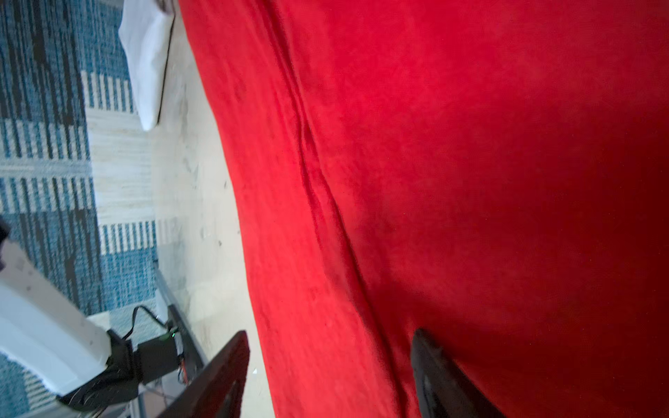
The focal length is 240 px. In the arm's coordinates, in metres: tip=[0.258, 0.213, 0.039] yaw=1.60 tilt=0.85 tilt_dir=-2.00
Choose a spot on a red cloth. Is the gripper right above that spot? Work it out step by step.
Red cloth: pixel (444, 140)
Going straight down, the gripper lands at: (361, 317)
Error right in the picture ≈ 0.032 m
Error up in the picture ≈ 0.072 m
Picture right, in the arm's axes = (cos(yaw), sin(yaw)) = (cos(1.60), sin(1.60)) = (-0.029, 1.000)
Picture up, in the arm's axes = (-sin(yaw), cos(yaw)) = (-1.000, -0.029)
Move = error right · picture right + error up · picture up = 0.032 · (-0.029, 1.000) + 0.072 · (-1.000, -0.029) = (-0.073, 0.030) m
Target = tip + move = (0.258, 0.213) + (-0.073, 0.030) = (0.185, 0.243) m
Length of the move = √((-0.073)² + 0.030²) = 0.079 m
Lined up (within 0.02 m)? 0.079 ≥ 0.02, so no
